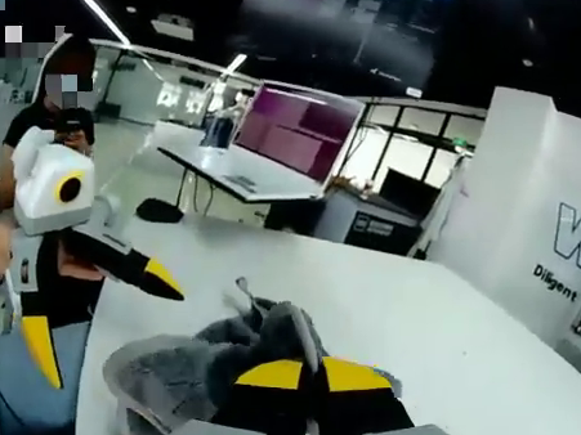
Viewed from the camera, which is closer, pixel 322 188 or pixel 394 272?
pixel 322 188

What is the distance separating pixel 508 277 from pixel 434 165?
2088 millimetres

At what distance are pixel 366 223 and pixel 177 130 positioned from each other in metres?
2.833

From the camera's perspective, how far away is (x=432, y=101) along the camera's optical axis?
3723 millimetres

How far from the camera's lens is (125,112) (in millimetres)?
4658

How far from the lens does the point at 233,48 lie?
2.256 feet

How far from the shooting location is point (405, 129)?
4162 mm

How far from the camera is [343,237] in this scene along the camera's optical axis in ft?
7.613

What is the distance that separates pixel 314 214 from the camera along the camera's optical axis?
2672 mm

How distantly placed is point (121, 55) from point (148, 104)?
135.3cm

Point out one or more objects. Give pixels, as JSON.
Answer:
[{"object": "rumpled cloth", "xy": [175, 377]}]

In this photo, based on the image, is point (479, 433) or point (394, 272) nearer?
point (479, 433)

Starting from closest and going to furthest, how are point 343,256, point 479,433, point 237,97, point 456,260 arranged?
point 479,433 → point 343,256 → point 456,260 → point 237,97

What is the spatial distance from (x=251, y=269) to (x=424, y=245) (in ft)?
8.161

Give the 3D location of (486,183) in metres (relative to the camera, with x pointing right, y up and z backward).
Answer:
(1.922, 0.374, -2.182)

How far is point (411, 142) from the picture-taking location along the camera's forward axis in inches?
158.38

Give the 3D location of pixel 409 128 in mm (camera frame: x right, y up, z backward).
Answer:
(1960, 1537, -4107)

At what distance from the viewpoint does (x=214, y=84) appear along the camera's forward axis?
5.322 metres
